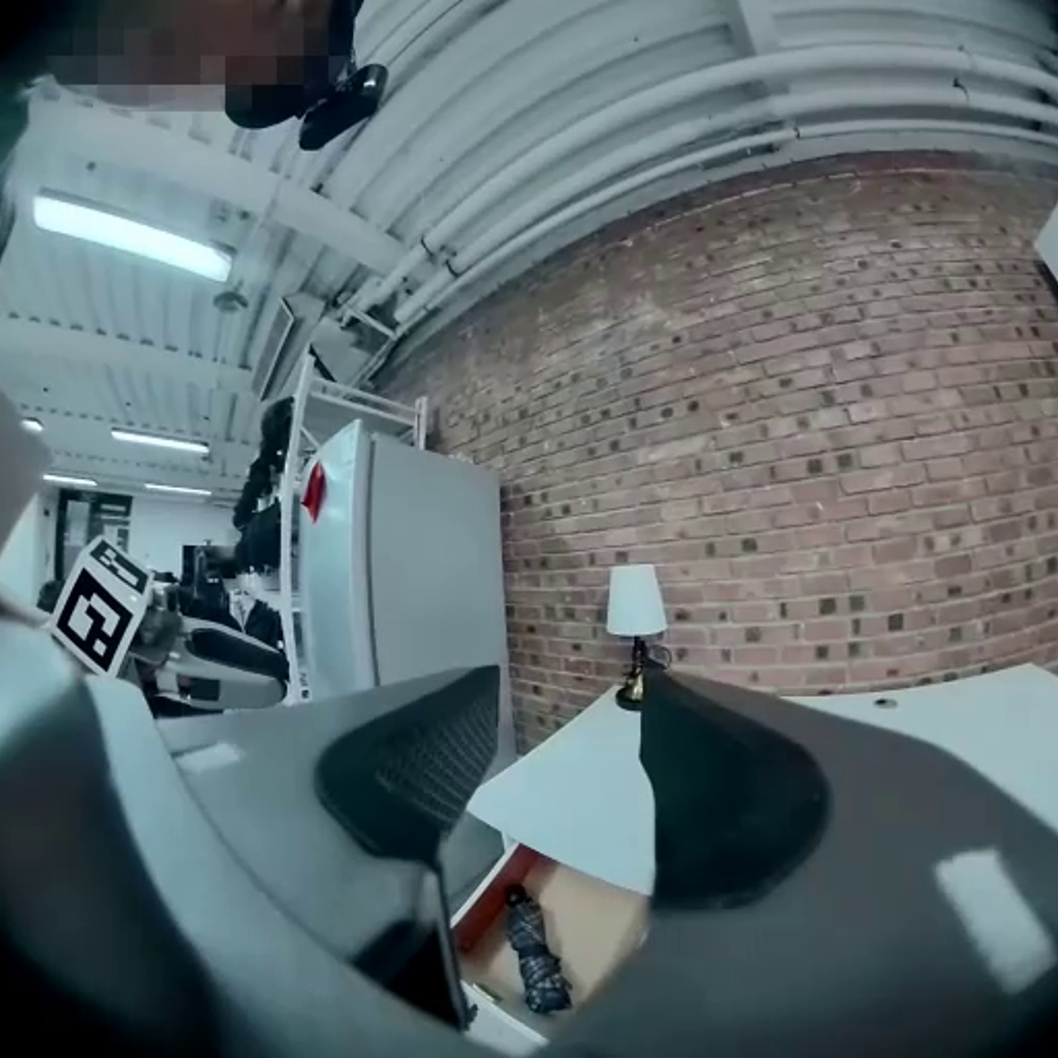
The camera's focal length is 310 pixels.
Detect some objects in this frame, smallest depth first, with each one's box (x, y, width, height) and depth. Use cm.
1. white table lamp: [608, 564, 59, 141], 73.8 cm
2. white refrigerator: [295, 422, 217, 336], 75.5 cm
3. white metal rack: [279, 355, 149, 350], 112.2 cm

